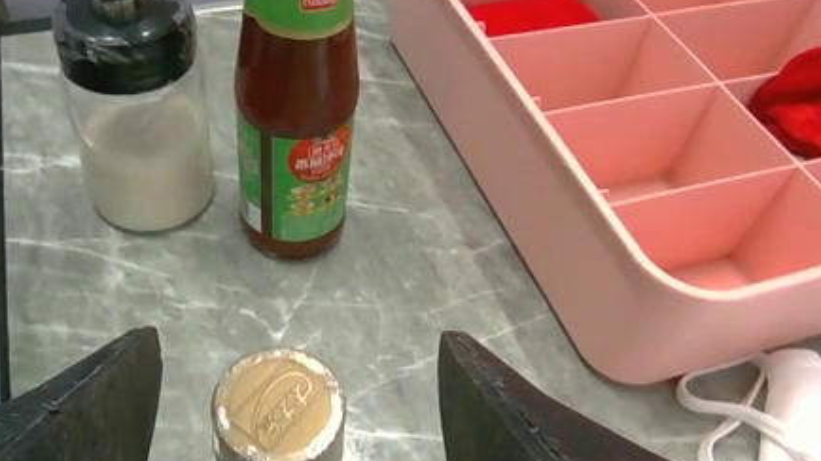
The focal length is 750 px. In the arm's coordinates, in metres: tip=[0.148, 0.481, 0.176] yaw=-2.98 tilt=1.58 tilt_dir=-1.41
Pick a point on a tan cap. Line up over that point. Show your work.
Tan cap: pixel (279, 401)
Where the gripper would land: (294, 375)
Gap right in the image ≈ -0.003 m
Gap up in the image ≈ -0.007 m
Image right, in the arm's axes = (cos(yaw), sin(yaw)) = (cos(-2.98), sin(-2.98)) = (-0.987, -0.161)
Image up, in the arm's axes = (-sin(yaw), cos(yaw)) = (0.161, -0.987)
Move = gap right × image right + gap up × image up = -0.003 × (-0.987, -0.161) + (-0.007) × (0.161, -0.987) = (0.002, 0.007) m
Goal = tip + move = (0.148, 0.481) + (0.002, 0.007) = (0.150, 0.488) m
Length of the move = √(0.002² + 0.007²) = 0.007 m
Lined up before moving (within 0.02 m)? 0.007 < 0.02, so yes
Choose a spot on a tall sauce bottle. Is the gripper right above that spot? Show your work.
Tall sauce bottle: pixel (296, 70)
Where the gripper would land: (294, 375)
Gap right in the image ≈ -0.004 m
Gap up in the image ≈ 0.155 m
Image right, in the arm's axes = (cos(yaw), sin(yaw)) = (cos(-2.98), sin(-2.98)) = (-0.987, -0.161)
Image up, in the arm's axes = (-sin(yaw), cos(yaw)) = (0.161, -0.987)
Move = gap right × image right + gap up × image up = -0.004 × (-0.987, -0.161) + 0.155 × (0.161, -0.987) = (0.029, -0.152) m
Goal = tip + move = (0.148, 0.481) + (0.029, -0.152) = (0.177, 0.329) m
Length of the move = √(0.029² + (-0.152)²) = 0.155 m
Lined up (within 0.02 m)? 0.155 ≥ 0.02, so no
